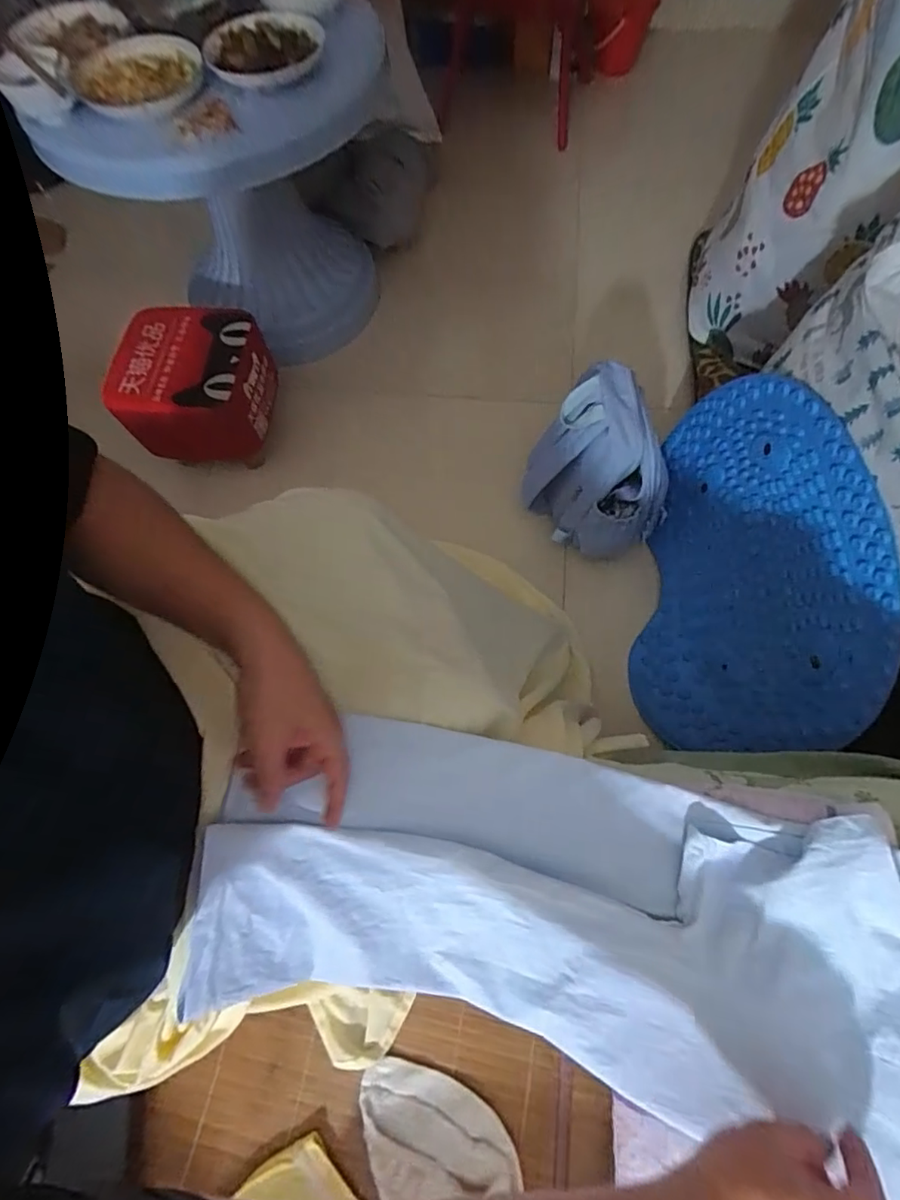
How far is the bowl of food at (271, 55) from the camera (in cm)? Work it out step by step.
Edges: (202, 46), (321, 54)
Actual size ≈ 19.0 cm
Apparent size = √((321 - 202)² + (54 - 46)²) = 119 px
Focal length ≈ 530 px
Depth = focal length · actual size / apparent size = 530 · 19.0 / 119 = 84.6 cm
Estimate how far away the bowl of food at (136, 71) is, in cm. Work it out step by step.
Edges: (70, 81), (203, 72)
Actual size ≈ 21.2 cm
Apparent size = √((203 - 70)² + (81 - 72)²) = 133 px
Depth = focal length · actual size / apparent size = 530 · 21.2 / 133 = 84.5 cm
